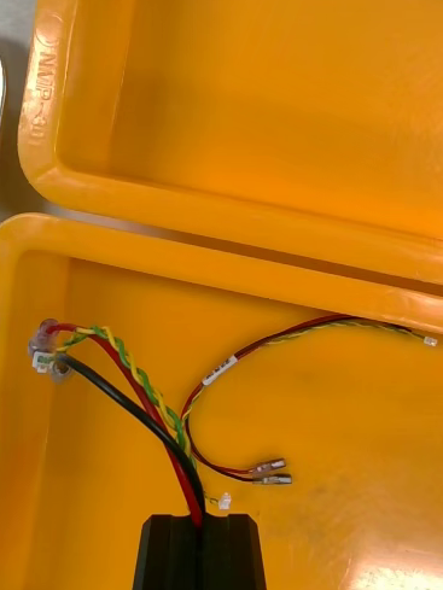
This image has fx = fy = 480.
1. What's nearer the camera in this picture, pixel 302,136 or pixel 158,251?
When pixel 302,136 and pixel 158,251 are compared by distance to the camera, the closer is pixel 158,251.
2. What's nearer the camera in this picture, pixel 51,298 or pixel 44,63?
When pixel 51,298 and pixel 44,63 are compared by distance to the camera, the closer is pixel 44,63.
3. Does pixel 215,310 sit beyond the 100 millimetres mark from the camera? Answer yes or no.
yes
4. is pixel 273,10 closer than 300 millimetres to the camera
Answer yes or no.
yes
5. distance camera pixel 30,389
From the lens, pixel 30,389 is about 237 millimetres away.
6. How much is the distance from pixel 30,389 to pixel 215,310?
The Euclidean distance from pixel 30,389 to pixel 215,310 measures 104 millimetres.
